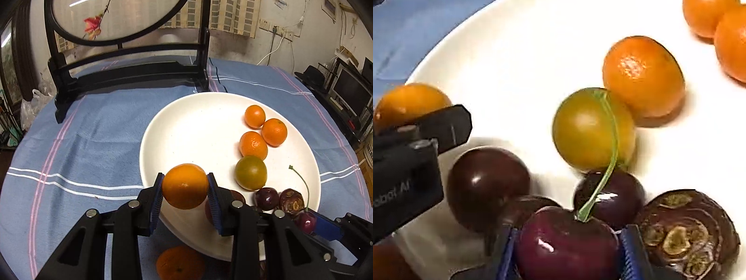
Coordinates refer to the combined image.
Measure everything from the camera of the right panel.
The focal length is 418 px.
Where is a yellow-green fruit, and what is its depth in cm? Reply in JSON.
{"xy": [590, 127], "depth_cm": 17.7}
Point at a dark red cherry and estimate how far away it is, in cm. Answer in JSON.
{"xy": [567, 263], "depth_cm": 10.5}
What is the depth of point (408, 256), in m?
0.157
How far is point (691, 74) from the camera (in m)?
0.228
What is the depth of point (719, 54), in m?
0.210
